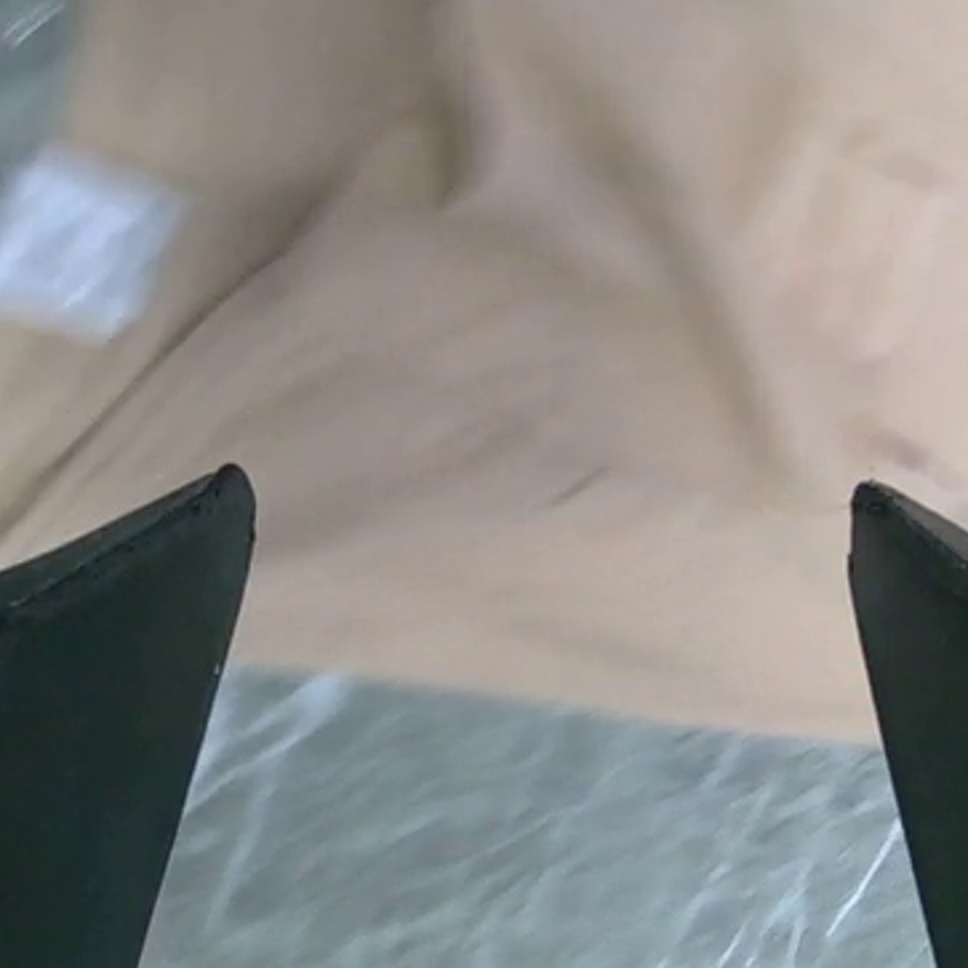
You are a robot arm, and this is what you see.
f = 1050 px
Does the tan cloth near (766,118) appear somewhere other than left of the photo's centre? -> yes
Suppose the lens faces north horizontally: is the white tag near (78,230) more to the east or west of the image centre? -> west
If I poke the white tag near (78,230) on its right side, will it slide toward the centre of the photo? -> no
